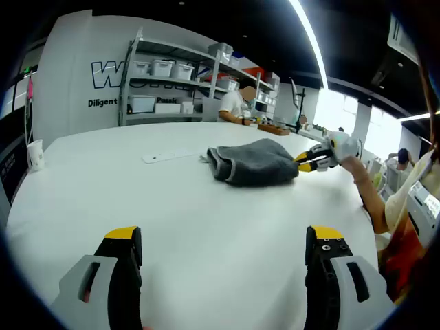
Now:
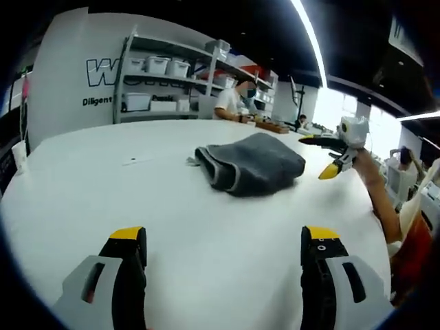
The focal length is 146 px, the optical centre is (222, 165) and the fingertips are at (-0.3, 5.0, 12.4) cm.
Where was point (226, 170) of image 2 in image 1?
[227, 165]
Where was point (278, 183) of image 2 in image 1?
[278, 181]
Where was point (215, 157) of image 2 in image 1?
[224, 157]
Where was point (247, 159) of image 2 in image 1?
[251, 158]
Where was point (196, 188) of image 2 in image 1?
[204, 184]
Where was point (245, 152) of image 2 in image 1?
[249, 153]
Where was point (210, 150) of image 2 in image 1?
[219, 151]
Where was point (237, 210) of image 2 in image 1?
[242, 202]
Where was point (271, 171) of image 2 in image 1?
[271, 170]
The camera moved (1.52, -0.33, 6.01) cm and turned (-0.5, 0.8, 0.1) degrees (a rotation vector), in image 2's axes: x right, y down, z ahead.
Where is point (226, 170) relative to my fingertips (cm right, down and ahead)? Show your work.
Same point in image 1: (227, 165)
Lens distortion: small
With the camera's turn undone = (227, 165) rotated by (0.5, -0.8, -0.1) degrees = (225, 164)
Parallax in y = 164 - 170 = -6 px, too small to triangulate
Estimated depth: about 25.1 cm
Right of the camera = (x - centre x) * depth / focal length = (226 - 222) * 25.1 / 146 = 0.7 cm
Down from the camera = (y - centre y) * depth / focal length = (170 - 165) * 25.1 / 146 = 0.9 cm
Offset = (right, down, depth) - fingertips = (0.7, 0.9, 25.1) - (-0.3, 5.0, 12.4) = (1.0, -4.1, 12.7) cm
Would the fingertips close on that exact spot? no
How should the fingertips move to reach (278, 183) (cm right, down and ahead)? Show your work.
Same point in image 1: (278, 181)
Lens distortion: small
With the camera's turn undone = (278, 181) rotated by (0.5, -0.8, -0.1) degrees = (276, 180)
Parallax in y = 180 - 183 = -3 px, too small to triangulate
Estimated depth: about 28.6 cm
Right of the camera: about 11.6 cm
Down from the camera: about 3.8 cm
Offset = (right, down, depth) - fingertips = (11.6, 3.8, 28.6) - (-0.3, 5.0, 12.4) = (11.9, -1.2, 16.2) cm
Would the fingertips close on that exact spot? no
